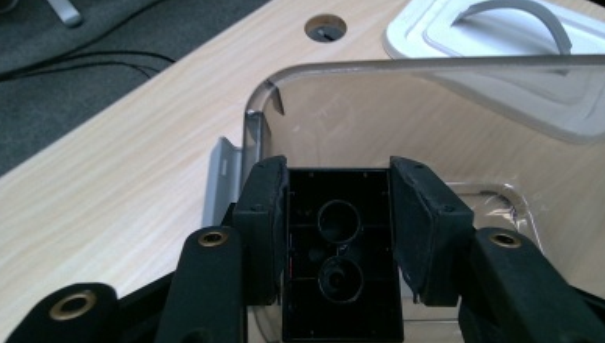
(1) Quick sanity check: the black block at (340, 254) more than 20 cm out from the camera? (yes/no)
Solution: no
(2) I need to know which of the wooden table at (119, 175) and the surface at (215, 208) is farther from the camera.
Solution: Farther: the wooden table at (119, 175)
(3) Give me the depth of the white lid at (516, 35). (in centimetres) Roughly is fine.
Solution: Somewhere near 36 cm.
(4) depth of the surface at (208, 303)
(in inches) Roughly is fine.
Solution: 2 in, roughly.
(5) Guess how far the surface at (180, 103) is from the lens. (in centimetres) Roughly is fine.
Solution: I'd say 35 cm.
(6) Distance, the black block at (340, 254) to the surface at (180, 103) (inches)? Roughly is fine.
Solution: Looks like 12 in.
